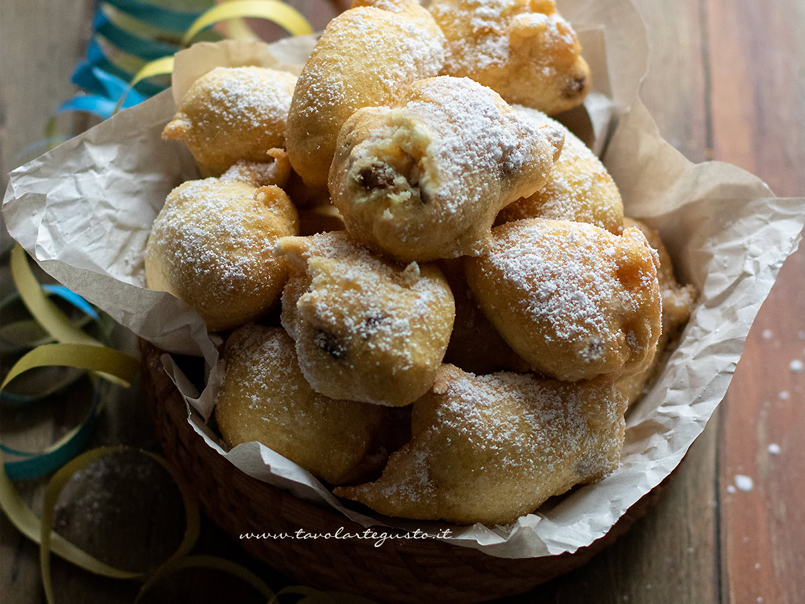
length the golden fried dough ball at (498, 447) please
The actual length of the golden fried dough ball at (498, 447) is close to 72 millimeters.
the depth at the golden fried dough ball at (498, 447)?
The distance from the camera to the golden fried dough ball at (498, 447) comes out to 279 millimeters.
